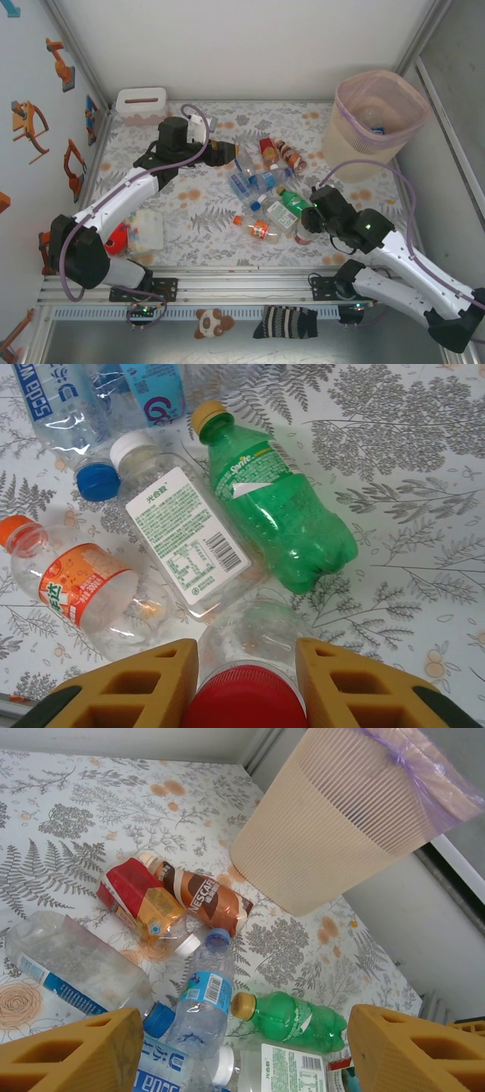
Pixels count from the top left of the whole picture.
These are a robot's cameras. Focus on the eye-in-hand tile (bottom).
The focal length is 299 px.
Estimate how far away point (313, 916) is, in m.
0.583
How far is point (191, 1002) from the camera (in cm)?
28.1
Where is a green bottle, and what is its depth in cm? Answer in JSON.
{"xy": [299, 1019], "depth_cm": 35.3}
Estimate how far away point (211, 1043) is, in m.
0.279
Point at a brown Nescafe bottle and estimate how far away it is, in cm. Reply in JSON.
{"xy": [208, 901], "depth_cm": 38.3}
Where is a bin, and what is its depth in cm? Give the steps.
Position in the image: (341, 827)
Edges: (233, 864), (436, 747)
Size in pixels = sqrt((436 - 233)^2 + (864 - 747)^2) = 234 px
Actual size: about 31.2 cm
Depth = focal length * actual size / size in pixels = 299 * 31.2 / 234 = 39.9 cm
